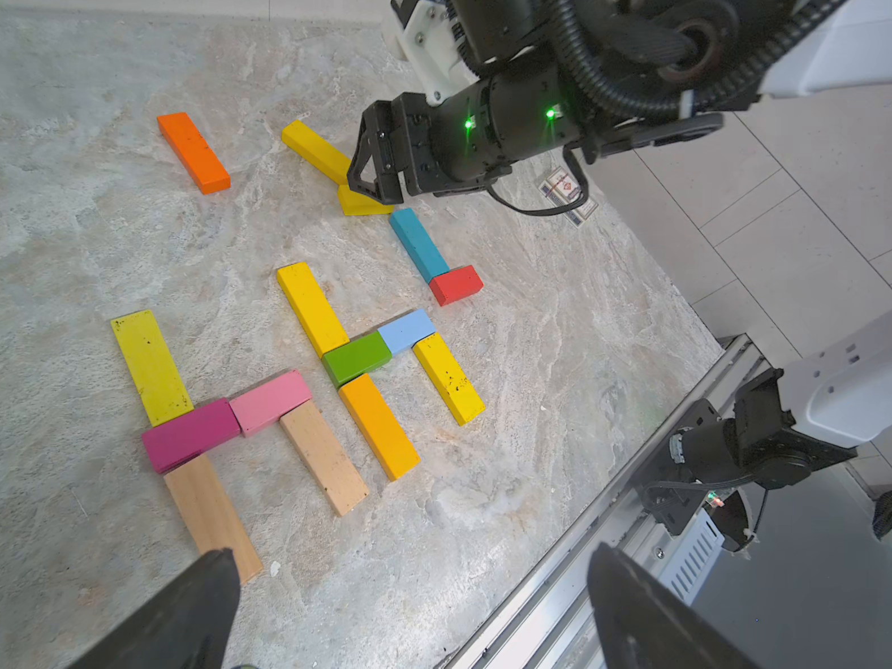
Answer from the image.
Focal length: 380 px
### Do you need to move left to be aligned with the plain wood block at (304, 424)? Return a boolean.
true

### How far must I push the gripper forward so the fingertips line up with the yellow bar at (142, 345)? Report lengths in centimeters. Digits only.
20

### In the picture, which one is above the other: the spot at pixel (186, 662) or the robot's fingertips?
the robot's fingertips

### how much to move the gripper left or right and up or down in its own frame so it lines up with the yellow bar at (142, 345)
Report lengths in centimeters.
left: 21, then down: 4

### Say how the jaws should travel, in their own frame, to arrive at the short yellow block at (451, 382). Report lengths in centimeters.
right: 4, then down: 11, then forward: 26

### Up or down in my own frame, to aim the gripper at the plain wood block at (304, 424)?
down

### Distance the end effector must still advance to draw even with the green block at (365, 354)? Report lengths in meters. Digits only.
0.25

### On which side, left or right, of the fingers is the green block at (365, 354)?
left

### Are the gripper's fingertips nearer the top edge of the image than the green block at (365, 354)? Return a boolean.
false

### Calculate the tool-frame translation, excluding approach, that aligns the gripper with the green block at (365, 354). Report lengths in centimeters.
left: 5, then down: 8

